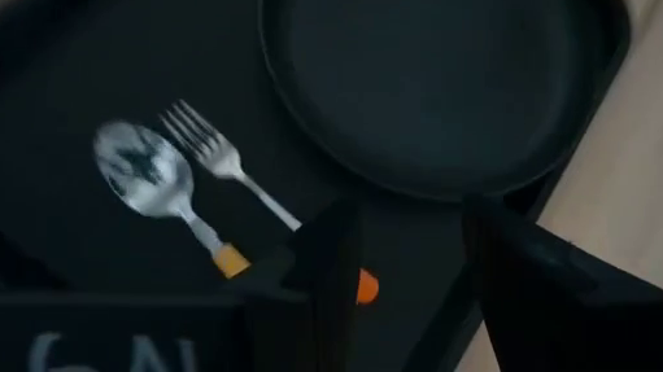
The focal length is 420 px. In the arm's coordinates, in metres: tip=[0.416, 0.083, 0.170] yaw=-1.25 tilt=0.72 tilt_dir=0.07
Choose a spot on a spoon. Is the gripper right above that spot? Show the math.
Spoon: pixel (145, 165)
Going straight down, the gripper lands at: (342, 260)
Offset right in the image ≈ -0.123 m
Offset up in the image ≈ 0.055 m
Image right, in the arm's axes = (cos(yaw), sin(yaw)) = (cos(-1.25), sin(-1.25)) = (0.315, -0.949)
Image up, in the arm's axes = (-sin(yaw), cos(yaw)) = (0.949, 0.315)
Move = offset right · image right + offset up · image up = -0.123 · (0.315, -0.949) + 0.055 · (0.949, 0.315) = (0.013, 0.134) m
New position = tip + move = (0.416, 0.083) + (0.013, 0.134) = (0.429, 0.217) m
Distance to move = √(0.013² + 0.134²) = 0.135 m
Lined up (within 0.02 m)? 0.135 ≥ 0.02, so no
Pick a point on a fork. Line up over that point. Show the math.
Fork: pixel (217, 152)
Going straight down, the gripper lands at: (342, 260)
Offset right in the image ≈ -0.082 m
Offset up in the image ≈ 0.065 m
Image right, in the arm's axes = (cos(yaw), sin(yaw)) = (cos(-1.25), sin(-1.25)) = (0.315, -0.949)
Image up, in the arm's axes = (-sin(yaw), cos(yaw)) = (0.949, 0.315)
Move = offset right · image right + offset up · image up = -0.082 · (0.315, -0.949) + 0.065 · (0.949, 0.315) = (0.036, 0.098) m
New position = tip + move = (0.416, 0.083) + (0.036, 0.098) = (0.452, 0.181) m
Distance to move = √(0.036² + 0.098²) = 0.104 m
Lined up before the move (within 0.02 m)? 0.104 ≥ 0.02, so no
